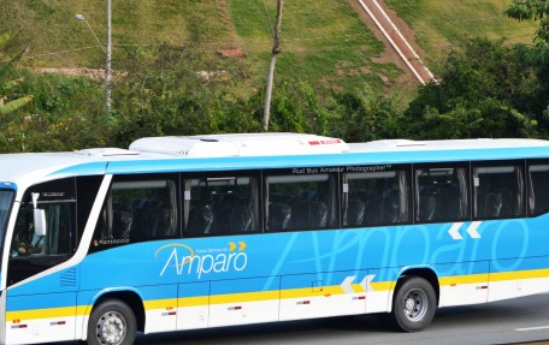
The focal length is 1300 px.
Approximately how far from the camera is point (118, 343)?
55.5 feet

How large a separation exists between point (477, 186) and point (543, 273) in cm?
183

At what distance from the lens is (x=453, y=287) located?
1973cm

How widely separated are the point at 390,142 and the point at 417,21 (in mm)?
56881

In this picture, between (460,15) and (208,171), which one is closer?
(208,171)

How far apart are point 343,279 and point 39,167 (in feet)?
15.8

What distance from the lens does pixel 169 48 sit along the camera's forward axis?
4303cm

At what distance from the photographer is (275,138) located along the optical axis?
60.9 feet

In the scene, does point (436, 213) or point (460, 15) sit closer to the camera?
point (436, 213)

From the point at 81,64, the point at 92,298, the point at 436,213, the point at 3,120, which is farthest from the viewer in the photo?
the point at 81,64

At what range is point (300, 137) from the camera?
1881 cm

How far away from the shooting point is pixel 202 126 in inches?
1320

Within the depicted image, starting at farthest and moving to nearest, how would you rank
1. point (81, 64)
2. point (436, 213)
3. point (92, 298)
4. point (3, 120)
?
point (81, 64) → point (3, 120) → point (436, 213) → point (92, 298)

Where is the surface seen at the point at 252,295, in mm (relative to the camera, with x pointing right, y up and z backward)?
(-305, -1684, -17870)

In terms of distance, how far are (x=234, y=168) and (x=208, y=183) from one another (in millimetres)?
430

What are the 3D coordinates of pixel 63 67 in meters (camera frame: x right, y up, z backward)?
(-10.56, 5.23, -65.10)

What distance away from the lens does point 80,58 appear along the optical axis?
220 feet

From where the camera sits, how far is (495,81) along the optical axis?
36753mm

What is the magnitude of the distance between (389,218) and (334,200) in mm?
993

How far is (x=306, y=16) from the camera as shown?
74.9 meters

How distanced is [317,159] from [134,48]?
45.4 metres

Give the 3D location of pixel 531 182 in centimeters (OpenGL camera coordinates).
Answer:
(406, -15, -2066)

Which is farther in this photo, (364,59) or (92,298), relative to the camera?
(364,59)
